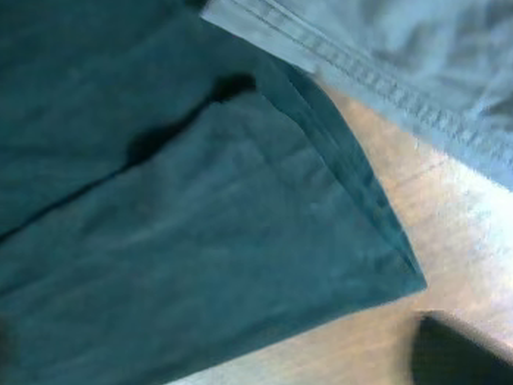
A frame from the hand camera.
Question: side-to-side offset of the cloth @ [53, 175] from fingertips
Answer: Left 8.5 cm.

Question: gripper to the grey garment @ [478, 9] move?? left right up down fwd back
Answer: Right 11.3 cm / up 4.7 cm / forward 13.4 cm.

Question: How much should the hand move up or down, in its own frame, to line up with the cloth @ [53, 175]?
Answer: Down 4.7 cm.

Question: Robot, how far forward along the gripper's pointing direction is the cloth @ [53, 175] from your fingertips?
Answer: 16.5 cm.

